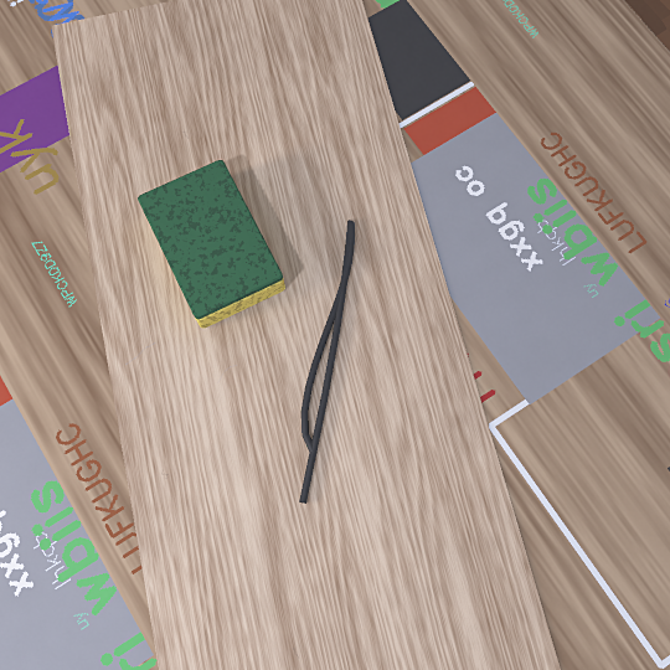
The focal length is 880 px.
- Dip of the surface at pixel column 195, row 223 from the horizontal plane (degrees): 0
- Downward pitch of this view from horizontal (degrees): 72
